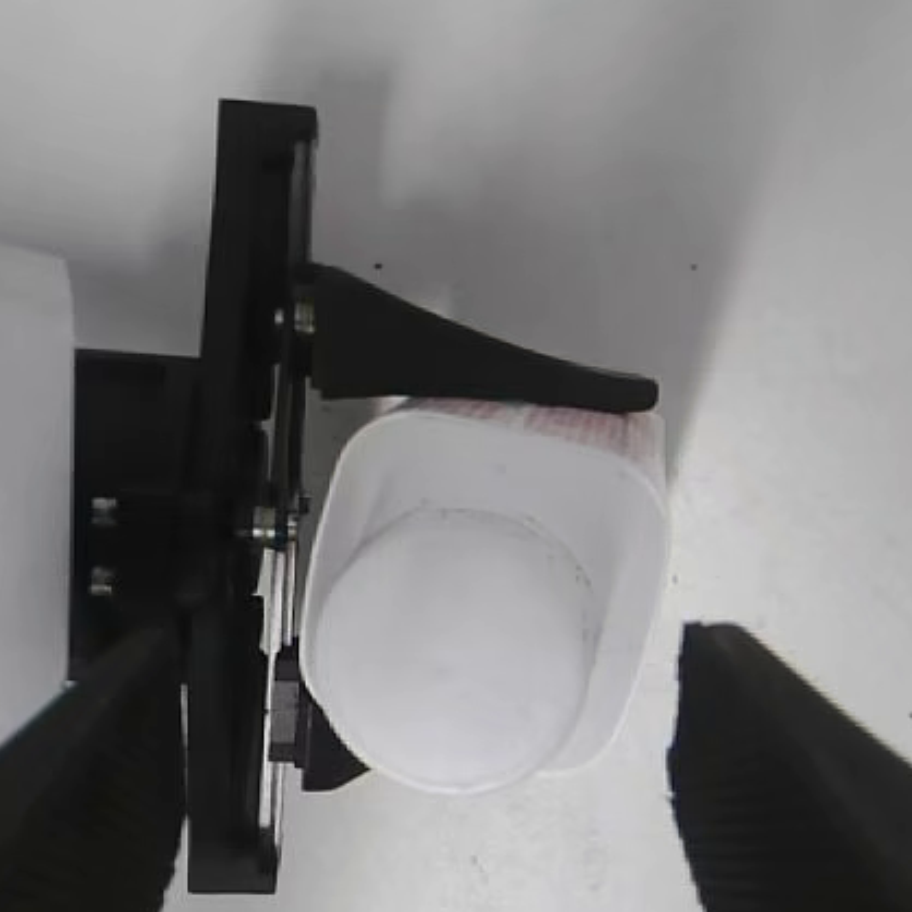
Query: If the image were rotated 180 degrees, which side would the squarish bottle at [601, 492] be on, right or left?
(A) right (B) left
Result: B
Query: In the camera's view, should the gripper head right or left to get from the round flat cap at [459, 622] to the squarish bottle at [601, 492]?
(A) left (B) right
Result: B
